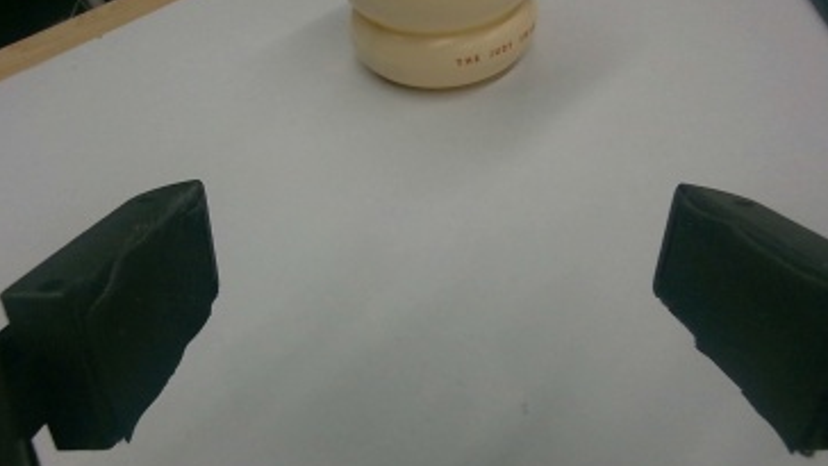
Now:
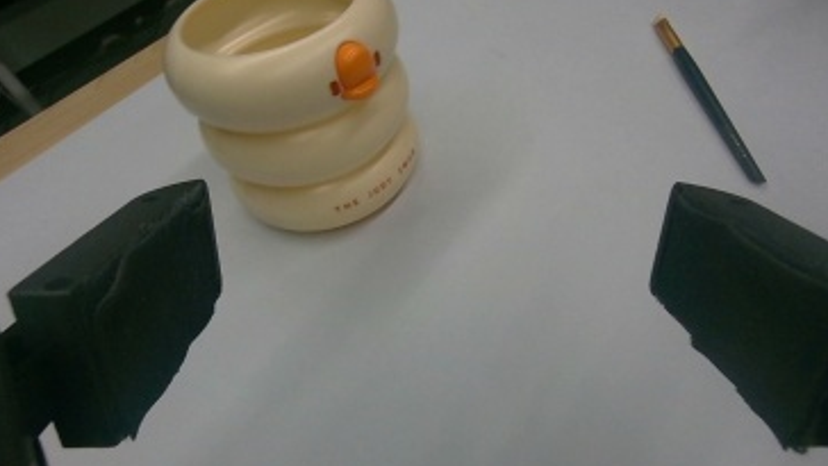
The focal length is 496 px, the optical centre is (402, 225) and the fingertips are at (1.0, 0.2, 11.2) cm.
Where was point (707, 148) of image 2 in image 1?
[827, 61]
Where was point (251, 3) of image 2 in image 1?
out of view
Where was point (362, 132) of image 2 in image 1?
out of view
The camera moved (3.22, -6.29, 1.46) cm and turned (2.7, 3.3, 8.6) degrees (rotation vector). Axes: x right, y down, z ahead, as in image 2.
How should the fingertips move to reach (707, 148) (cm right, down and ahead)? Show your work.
In image 1: (827, 61)
Lens distortion: small
With the camera's turn undone = (827, 61) rotated by (-2.7, -3.3, -8.6) degrees = (748, 37)
Parallax in y = 37 - 148 = -111 px
Pixels from centre = 37 - 225 = -188 px
Depth = (focal length * move down - pixels from centre * move ahead) / parallax = (496 * (-6.29) - (-188) * 1.46) / (-111) = (-3119.84 - (-274.48)) / (-111) = -2845.36 / (-111) = 25.6 cm
Right of the camera = (x - centre x) * depth / focal length = (707 - 402) * 25.6 / 496 = 15.7 cm
Down from the camera = (y - centre y) * depth / focal length = (148 - 225) * 25.6 / 496 = -4.0 cm
Offset = (right, down, depth) - fingertips = (15.7, -4.0, 25.6) - (1.0, 0.2, 11.2) = (14.7, -4.2, 14.4) cm
Between the fingers? no
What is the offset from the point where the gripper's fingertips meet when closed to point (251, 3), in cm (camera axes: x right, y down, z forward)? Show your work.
In image 1: out of view, so can't triangulate
Depth: about 24.5 cm
Right of the camera = (x - centre x) * depth / focal length = (251 - 402) * 24.5 / 496 = -7.5 cm
Down from the camera = (y - centre y) * depth / focal length = (3 - 225) * 24.5 / 496 = -11.0 cm
Offset = (right, down, depth) - fingertips = (-7.5, -11.0, 24.5) - (1.0, 0.2, 11.2) = (-8.5, -11.2, 13.3) cm
Between the fingers? no
